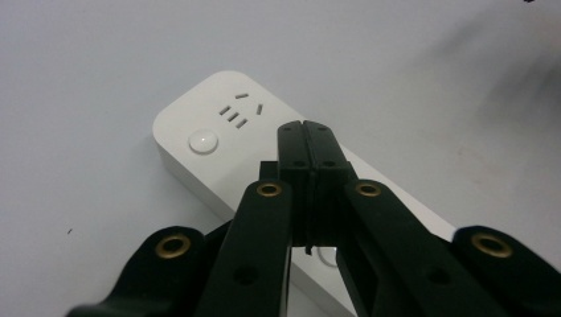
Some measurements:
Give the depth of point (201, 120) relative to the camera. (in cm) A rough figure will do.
16 centimeters

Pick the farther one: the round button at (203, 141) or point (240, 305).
The round button at (203, 141)

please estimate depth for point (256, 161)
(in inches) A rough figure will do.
6 inches

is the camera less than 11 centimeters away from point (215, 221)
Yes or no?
No

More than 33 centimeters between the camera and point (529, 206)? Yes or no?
No

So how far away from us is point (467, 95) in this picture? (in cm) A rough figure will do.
24 centimeters

